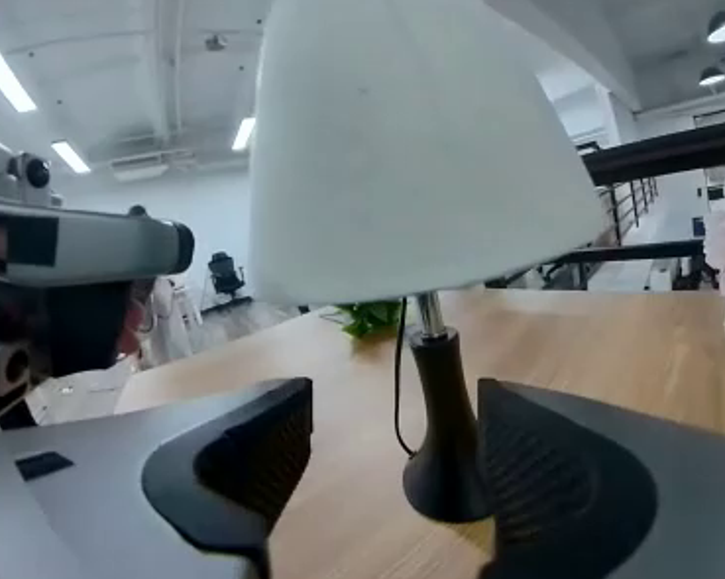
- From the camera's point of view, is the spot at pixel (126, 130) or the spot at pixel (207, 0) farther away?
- The spot at pixel (126, 130).
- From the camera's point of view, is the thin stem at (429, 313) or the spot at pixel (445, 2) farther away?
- The thin stem at (429, 313).
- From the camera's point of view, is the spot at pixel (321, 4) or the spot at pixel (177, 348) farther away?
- The spot at pixel (177, 348).
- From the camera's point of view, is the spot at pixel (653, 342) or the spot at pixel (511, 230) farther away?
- The spot at pixel (653, 342).
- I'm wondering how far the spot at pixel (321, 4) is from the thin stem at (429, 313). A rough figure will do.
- 19 centimeters.
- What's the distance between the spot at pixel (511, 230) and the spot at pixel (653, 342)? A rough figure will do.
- 40 centimeters.
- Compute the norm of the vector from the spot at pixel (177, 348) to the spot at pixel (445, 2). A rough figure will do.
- 405 centimeters.
